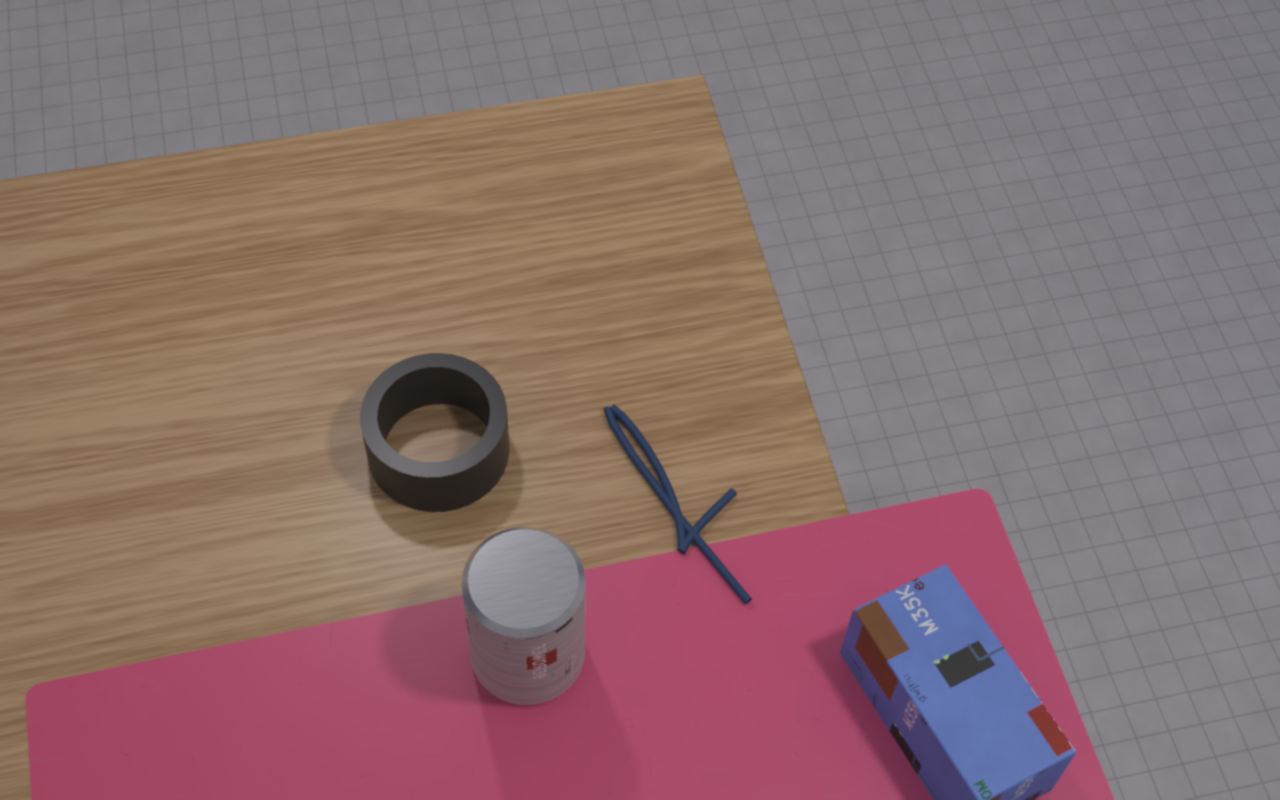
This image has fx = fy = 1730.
How far back from the lens is the can at column 525, row 614 (cm)? Answer: 102.0 centimetres
how about the box at column 953, row 694, is it farther than 200 centimetres from the camera Answer: No
Which is closer to where the photo was taken from, the spot at column 655, row 492 or the spot at column 843, row 475? Answer: The spot at column 655, row 492
Give me the range from the camera to the spot at column 1034, row 570. Answer in cm. Answer: 198.9 centimetres
Relative to the camera, is the spot at column 494, row 599 nearer than the spot at column 607, row 406? Answer: Yes
